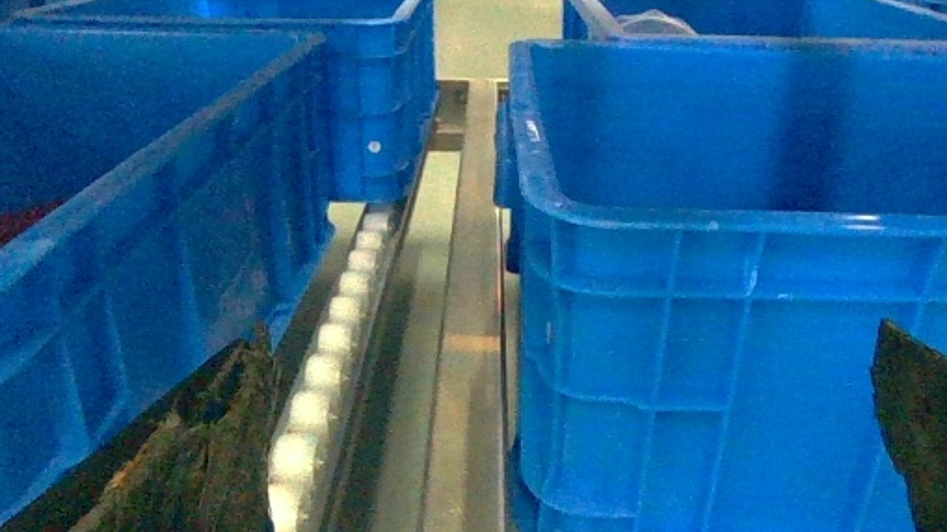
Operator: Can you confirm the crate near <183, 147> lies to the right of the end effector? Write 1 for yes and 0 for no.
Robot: 0
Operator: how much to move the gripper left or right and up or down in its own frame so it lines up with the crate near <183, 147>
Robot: It's 15.4 centimeters left and 7.7 centimeters down.
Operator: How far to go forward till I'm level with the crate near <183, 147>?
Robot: Around 22.3 centimeters forward.
